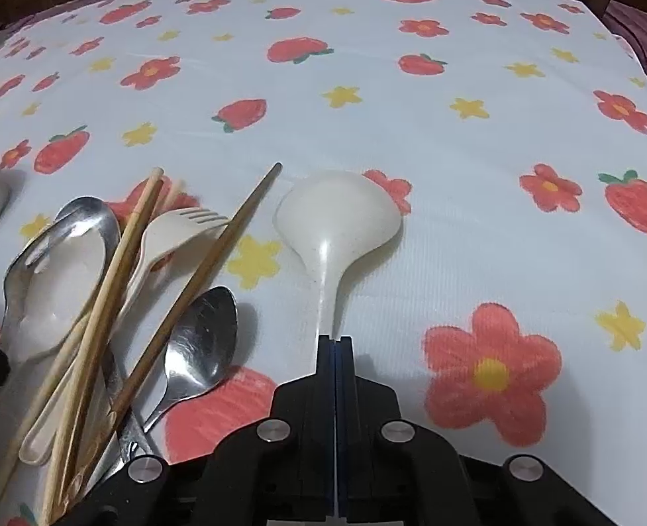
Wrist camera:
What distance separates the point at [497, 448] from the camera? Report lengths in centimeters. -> 12.3 cm.
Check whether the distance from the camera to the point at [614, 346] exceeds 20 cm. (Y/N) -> N.
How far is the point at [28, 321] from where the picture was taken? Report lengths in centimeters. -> 15.7 cm.
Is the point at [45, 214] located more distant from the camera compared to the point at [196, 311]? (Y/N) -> Y.
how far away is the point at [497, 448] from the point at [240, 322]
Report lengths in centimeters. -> 10.9 cm.
